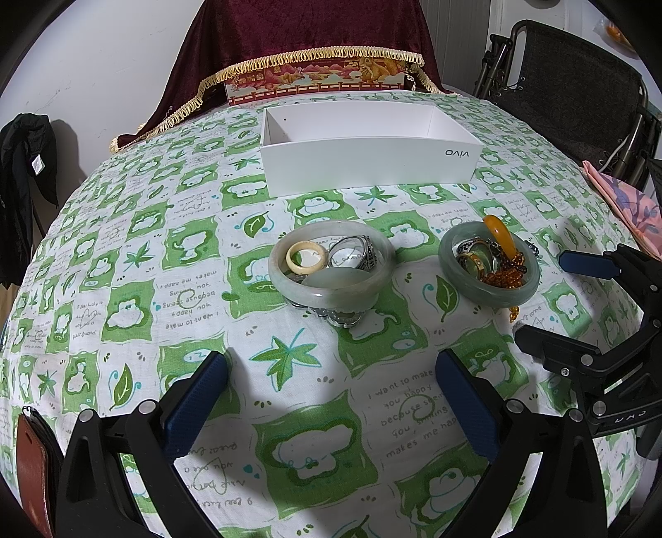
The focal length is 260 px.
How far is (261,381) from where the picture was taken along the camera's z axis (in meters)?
0.104

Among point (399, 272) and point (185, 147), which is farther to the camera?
point (185, 147)

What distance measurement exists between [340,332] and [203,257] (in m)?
0.098

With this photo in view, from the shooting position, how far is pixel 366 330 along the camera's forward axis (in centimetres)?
12.1

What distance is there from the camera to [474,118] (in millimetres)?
348

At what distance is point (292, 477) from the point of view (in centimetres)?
7.9

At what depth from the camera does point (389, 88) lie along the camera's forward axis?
0.452 m

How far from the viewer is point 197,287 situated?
13.4 centimetres

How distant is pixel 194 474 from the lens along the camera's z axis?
74mm

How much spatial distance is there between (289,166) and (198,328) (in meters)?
0.125

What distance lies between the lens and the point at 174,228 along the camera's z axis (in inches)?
6.48

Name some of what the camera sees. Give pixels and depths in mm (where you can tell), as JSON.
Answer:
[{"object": "desk", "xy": [124, 265], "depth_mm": 144}, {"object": "cream ring", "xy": [305, 258]}, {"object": "pale bangle", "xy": [331, 265]}]

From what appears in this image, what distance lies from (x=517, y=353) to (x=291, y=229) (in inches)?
6.25

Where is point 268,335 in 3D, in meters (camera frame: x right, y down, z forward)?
(-0.030, 0.026, 0.118)

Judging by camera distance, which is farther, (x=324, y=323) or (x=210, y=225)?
(x=210, y=225)

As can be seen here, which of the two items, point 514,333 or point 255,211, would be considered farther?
point 255,211

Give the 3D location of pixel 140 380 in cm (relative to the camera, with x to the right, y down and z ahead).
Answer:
(-10.0, 5.2, 9.8)

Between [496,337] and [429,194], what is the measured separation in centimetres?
12.7
